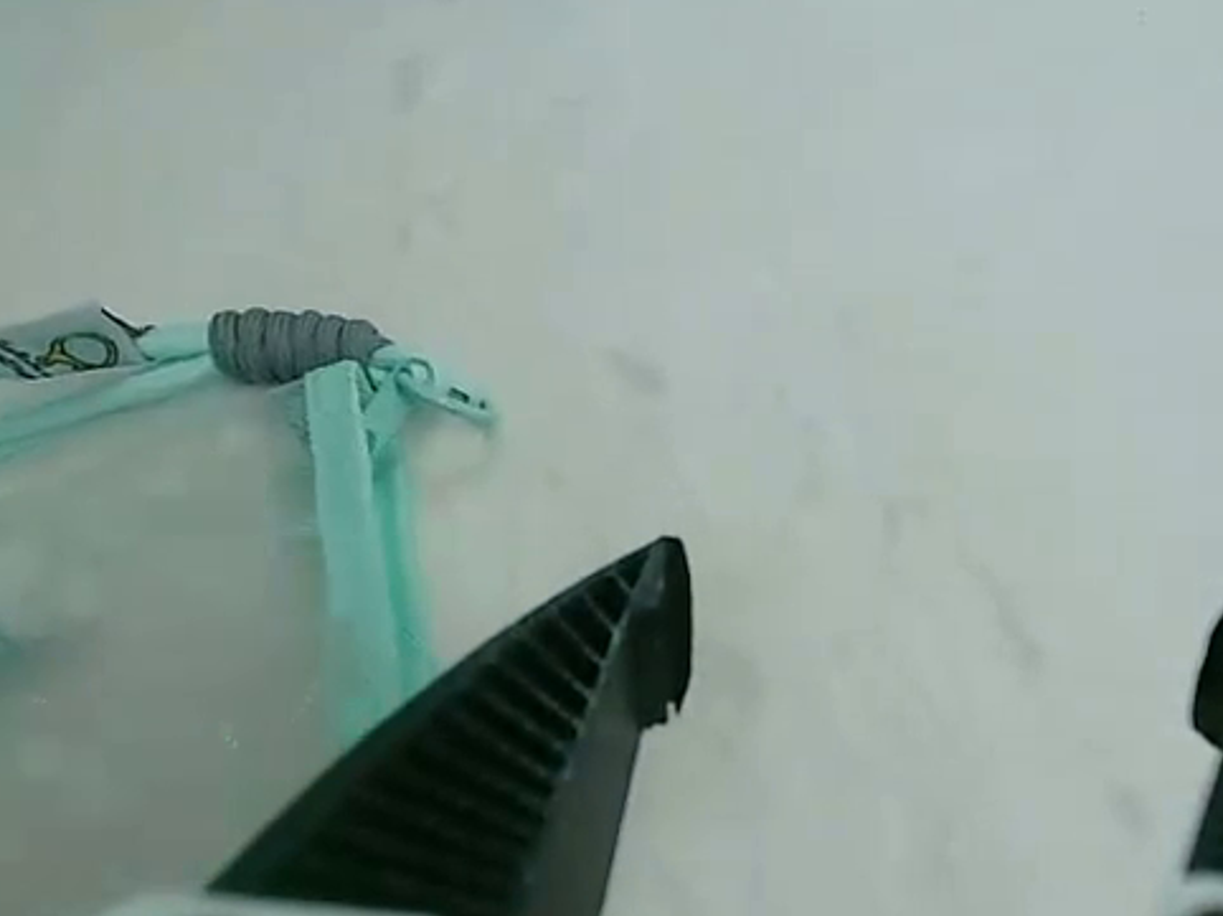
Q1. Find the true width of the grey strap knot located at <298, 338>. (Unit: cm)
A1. 1.4 cm

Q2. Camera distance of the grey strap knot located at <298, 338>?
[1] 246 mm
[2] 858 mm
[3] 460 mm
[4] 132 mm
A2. [1]

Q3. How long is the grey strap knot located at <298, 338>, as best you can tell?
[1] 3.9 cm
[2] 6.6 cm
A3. [1]

